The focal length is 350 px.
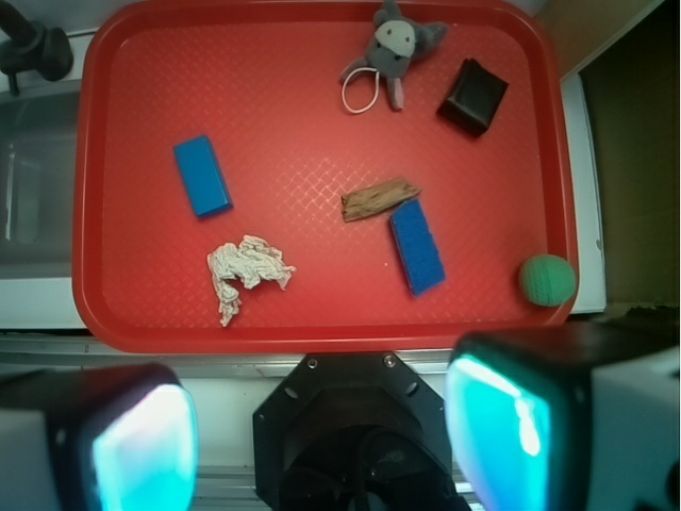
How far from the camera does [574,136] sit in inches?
12.27

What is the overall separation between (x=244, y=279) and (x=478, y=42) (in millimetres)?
286

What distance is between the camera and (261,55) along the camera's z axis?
29.0 centimetres

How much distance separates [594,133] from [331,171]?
255 millimetres

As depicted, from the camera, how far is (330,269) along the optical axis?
0.923 ft

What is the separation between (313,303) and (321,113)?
157 millimetres

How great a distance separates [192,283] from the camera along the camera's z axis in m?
0.279

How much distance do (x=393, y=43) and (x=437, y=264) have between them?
0.556ft

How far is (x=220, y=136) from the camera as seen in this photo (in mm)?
286

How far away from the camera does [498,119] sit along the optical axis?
0.291m

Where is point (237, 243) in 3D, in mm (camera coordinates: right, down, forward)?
(-69, -14, 281)

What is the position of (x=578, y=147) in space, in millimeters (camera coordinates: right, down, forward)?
(238, -106, 311)

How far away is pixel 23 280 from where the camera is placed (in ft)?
0.947

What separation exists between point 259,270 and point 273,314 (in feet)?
0.121

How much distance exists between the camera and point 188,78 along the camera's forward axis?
0.288 meters

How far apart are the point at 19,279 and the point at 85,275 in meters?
0.086

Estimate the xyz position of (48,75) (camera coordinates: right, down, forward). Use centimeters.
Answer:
(-24.6, -16.6, 28.6)

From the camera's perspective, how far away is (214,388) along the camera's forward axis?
10.94 inches
